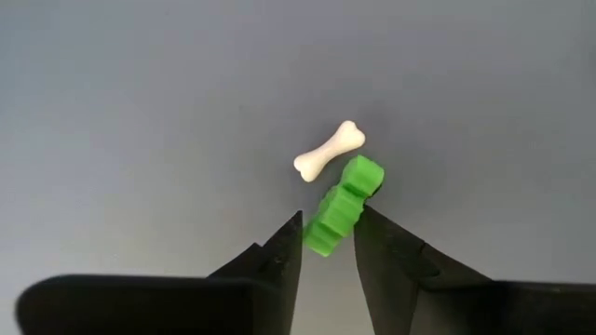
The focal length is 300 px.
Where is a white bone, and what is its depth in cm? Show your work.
Location: (348, 139)
Edge pixels: (299, 172), (359, 129)
Size in pixels = √((359 - 299)² + (172 - 129)²) = 74 px
Physical size ≈ 2.5 cm
Depth = focal length · physical size / size in pixels = 300 · 2.5 / 74 = 10.1 cm
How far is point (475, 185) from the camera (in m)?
0.10
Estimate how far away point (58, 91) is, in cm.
11.6
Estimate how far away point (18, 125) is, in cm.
12.4
